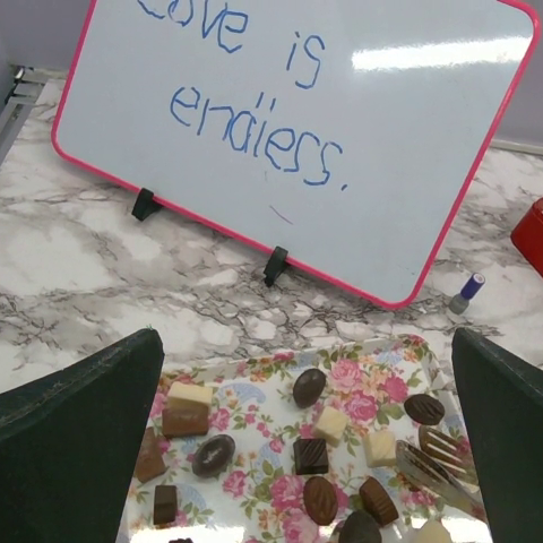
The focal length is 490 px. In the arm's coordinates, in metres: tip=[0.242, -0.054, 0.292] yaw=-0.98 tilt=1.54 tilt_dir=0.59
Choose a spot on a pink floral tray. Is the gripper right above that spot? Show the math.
Pink floral tray: pixel (239, 506)
Where the gripper would land: (242, 530)
Offset right in the picture ≈ -0.003 m
Offset up in the picture ≈ 0.017 m
Picture right, in the arm's axes = (cos(yaw), sin(yaw)) = (cos(-0.98), sin(-0.98)) = (0.557, -0.830)
Picture up, in the arm's axes = (-sin(yaw), cos(yaw)) = (0.830, 0.557)
Move = offset right × picture right + offset up × picture up = -0.003 × (0.557, -0.830) + 0.017 × (0.830, 0.557) = (0.012, 0.012) m
Target = tip + move = (0.242, -0.054) + (0.012, 0.012) = (0.254, -0.042) m
Distance to move = √(0.012² + 0.012²) = 0.017 m
Lined up (within 0.02 m)? 0.017 < 0.02, so yes
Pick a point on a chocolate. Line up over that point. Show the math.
Chocolate: pixel (216, 451)
Where the gripper would land: (242, 530)
Offset right in the picture ≈ -0.026 m
Offset up in the picture ≈ 0.050 m
Picture right, in the arm's axes = (cos(yaw), sin(yaw)) = (cos(-0.98), sin(-0.98)) = (0.557, -0.830)
Picture up, in the arm's axes = (-sin(yaw), cos(yaw)) = (0.830, 0.557)
Move = offset right × picture right + offset up × picture up = -0.026 × (0.557, -0.830) + 0.050 × (0.830, 0.557) = (0.027, 0.049) m
Target = tip + move = (0.242, -0.054) + (0.027, 0.049) = (0.269, -0.005) m
Distance to move = √(0.027² + 0.049²) = 0.056 m
Lined up to begin with (within 0.02 m)? 0.056 ≥ 0.02, so no
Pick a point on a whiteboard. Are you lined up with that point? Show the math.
Whiteboard: pixel (299, 115)
Where the gripper would land: (242, 530)
Offset right in the picture ≈ 0.011 m
Offset up in the picture ≈ 0.338 m
Picture right, in the arm's axes = (cos(yaw), sin(yaw)) = (cos(-0.98), sin(-0.98)) = (0.557, -0.830)
Picture up, in the arm's axes = (-sin(yaw), cos(yaw)) = (0.830, 0.557)
Move = offset right × picture right + offset up × picture up = 0.011 × (0.557, -0.830) + 0.338 × (0.830, 0.557) = (0.287, 0.179) m
Target = tip + move = (0.242, -0.054) + (0.287, 0.179) = (0.529, 0.125) m
Distance to move = √(0.287² + 0.179²) = 0.338 m
Lined up (within 0.02 m)? 0.338 ≥ 0.02, so no
